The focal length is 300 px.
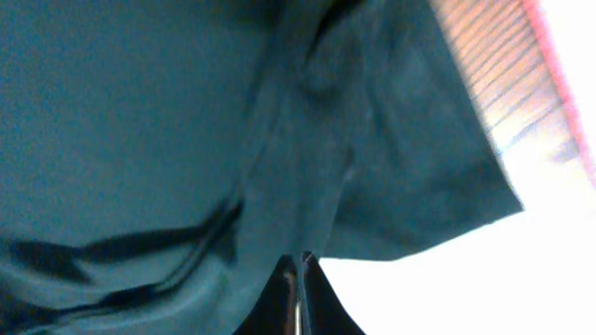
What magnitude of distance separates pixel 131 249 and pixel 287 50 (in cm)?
19.7

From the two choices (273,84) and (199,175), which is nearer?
(273,84)

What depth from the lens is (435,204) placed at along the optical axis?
0.176 metres

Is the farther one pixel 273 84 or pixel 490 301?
pixel 490 301

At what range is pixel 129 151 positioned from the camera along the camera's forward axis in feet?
0.672

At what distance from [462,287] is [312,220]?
0.351 ft

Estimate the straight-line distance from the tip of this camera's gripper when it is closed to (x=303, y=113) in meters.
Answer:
0.101

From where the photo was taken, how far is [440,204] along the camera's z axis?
17.6 centimetres

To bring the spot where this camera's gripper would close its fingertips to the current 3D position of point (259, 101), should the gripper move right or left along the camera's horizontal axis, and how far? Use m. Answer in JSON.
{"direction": "left", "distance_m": 0.020}

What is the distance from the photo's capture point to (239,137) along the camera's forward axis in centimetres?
18.5

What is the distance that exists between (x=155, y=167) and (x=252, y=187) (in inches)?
2.73

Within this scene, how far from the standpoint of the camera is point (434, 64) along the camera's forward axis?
0.488 ft

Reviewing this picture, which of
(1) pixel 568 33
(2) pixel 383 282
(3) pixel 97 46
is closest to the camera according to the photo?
(1) pixel 568 33

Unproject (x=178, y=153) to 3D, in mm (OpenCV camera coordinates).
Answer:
(-77, -9, 198)

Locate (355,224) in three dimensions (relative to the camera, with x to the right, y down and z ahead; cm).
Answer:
(3.8, 3.7, 19.3)

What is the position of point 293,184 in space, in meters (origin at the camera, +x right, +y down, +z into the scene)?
(-0.001, 0.012, 0.191)

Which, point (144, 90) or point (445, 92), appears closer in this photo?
point (445, 92)

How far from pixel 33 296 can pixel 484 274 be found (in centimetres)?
37.7

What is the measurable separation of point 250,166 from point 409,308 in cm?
14.8

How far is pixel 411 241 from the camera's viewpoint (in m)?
0.189

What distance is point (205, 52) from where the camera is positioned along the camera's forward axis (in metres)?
0.169

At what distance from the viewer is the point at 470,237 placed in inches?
7.11

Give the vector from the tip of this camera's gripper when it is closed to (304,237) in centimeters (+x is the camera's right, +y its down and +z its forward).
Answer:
(0.6, 1.3, 10.9)

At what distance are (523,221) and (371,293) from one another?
10.5cm

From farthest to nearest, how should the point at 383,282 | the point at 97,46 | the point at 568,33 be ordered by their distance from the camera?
the point at 383,282 → the point at 97,46 → the point at 568,33

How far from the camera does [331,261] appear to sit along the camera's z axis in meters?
0.208

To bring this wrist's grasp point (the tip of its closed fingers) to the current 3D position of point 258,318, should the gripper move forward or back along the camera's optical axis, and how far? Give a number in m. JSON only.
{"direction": "back", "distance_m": 0.037}
